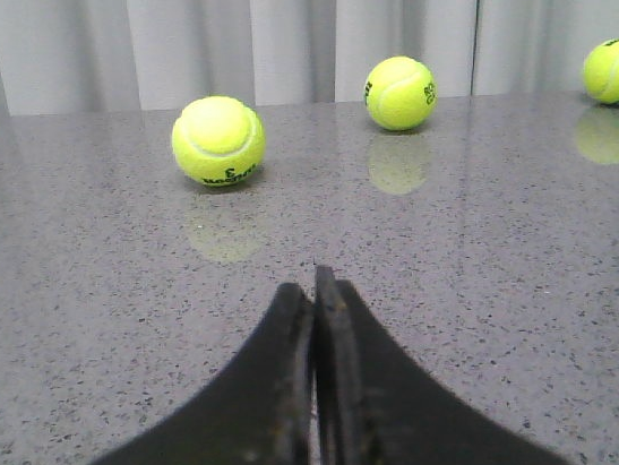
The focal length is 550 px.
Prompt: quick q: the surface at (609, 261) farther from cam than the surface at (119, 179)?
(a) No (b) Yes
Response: a

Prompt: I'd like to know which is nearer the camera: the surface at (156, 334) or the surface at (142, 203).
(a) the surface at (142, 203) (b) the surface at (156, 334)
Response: b

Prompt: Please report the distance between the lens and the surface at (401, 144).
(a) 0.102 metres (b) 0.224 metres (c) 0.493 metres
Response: c

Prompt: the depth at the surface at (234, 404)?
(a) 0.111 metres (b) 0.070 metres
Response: b

